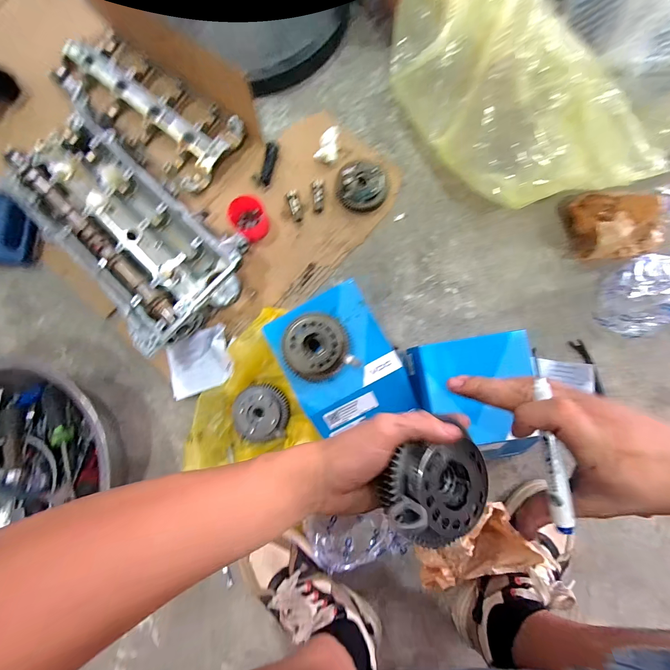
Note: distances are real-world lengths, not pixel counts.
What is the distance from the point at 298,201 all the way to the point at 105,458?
19.94 inches

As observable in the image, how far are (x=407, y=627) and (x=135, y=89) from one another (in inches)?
43.85

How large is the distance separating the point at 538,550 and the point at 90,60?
1.185 meters

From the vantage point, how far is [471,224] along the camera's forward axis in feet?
1.745

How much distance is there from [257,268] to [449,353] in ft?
1.216

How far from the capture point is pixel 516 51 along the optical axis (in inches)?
14.48

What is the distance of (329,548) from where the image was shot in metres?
0.460

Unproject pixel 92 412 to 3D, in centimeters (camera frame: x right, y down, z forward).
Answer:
(-35.3, 11.3, 41.3)

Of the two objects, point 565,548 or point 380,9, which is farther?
point 380,9

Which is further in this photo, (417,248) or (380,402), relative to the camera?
(417,248)

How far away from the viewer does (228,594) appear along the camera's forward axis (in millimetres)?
475

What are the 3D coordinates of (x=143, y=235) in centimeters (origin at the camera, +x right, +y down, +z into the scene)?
(-32.9, -17.1, 48.6)

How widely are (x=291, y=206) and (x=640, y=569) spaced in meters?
0.858

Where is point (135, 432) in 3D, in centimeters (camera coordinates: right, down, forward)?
(-35.7, 17.5, 50.9)

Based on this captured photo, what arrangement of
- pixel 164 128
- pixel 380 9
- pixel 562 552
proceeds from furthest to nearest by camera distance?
pixel 380 9, pixel 164 128, pixel 562 552

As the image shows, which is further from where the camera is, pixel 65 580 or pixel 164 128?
pixel 164 128

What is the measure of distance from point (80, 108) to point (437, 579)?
96.5 centimetres

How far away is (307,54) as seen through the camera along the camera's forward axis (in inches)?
21.91

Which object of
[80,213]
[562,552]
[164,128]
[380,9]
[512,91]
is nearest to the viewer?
[512,91]

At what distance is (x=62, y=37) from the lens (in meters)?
0.609

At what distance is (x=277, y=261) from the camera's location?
21.36 inches

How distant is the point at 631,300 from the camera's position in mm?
465

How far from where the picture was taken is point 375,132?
0.572 m
